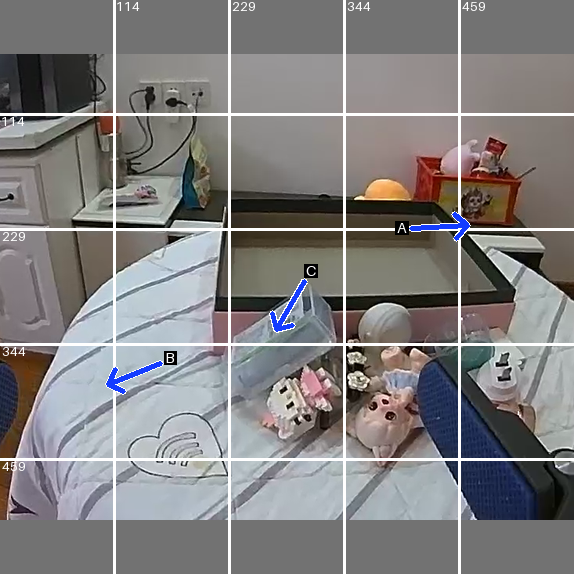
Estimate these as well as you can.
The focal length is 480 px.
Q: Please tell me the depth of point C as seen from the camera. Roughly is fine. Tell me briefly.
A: I'd say 0.37 m.
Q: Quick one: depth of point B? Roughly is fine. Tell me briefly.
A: Looks like 0.37 m.
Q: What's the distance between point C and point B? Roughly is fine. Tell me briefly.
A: approx 0.14 m
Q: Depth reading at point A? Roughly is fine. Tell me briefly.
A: Close to 1.50 m.
